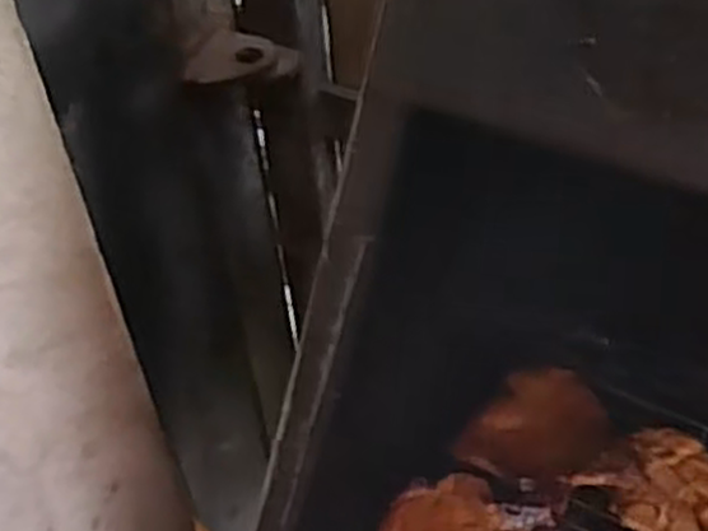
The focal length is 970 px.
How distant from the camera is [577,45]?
217 mm

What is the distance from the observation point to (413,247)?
707 mm

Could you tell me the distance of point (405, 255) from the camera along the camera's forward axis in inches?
27.80

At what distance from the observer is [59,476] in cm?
50.8

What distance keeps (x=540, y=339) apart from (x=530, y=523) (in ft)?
0.519

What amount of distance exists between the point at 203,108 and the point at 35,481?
373 mm

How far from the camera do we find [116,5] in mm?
639

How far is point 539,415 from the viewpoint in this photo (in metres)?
0.776

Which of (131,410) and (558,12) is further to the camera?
(131,410)

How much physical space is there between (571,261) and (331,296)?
50.1cm

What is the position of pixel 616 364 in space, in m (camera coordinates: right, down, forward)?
(0.216, 0.081, 0.800)

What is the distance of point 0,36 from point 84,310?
0.151 meters

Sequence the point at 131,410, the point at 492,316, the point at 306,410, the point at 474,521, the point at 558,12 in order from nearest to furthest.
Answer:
1. the point at 558,12
2. the point at 306,410
3. the point at 131,410
4. the point at 474,521
5. the point at 492,316

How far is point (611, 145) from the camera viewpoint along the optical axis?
0.229m

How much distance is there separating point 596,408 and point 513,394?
0.066 meters

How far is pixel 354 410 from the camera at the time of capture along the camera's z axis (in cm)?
69.3

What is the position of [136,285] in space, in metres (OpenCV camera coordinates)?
(-0.176, 0.016, 0.784)

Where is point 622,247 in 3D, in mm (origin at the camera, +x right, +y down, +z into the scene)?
(215, -14, 780)

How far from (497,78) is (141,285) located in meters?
0.604

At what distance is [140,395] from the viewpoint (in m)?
0.553

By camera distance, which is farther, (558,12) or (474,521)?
(474,521)

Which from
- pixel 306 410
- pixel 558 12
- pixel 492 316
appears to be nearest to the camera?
pixel 558 12

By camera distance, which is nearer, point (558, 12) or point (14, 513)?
point (558, 12)
